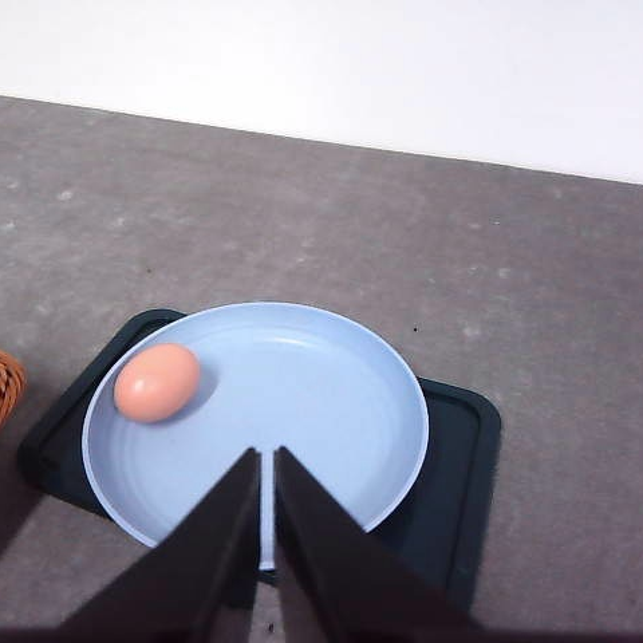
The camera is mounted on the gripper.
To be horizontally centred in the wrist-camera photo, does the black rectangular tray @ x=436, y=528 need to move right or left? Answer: left
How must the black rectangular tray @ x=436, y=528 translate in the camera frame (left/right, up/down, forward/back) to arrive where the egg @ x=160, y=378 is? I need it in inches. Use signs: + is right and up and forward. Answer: (-6, 3, 1)
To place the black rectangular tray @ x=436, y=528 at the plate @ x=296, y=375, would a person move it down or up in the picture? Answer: up
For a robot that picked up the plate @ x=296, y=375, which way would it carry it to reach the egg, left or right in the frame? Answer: left
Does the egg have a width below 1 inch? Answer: nope
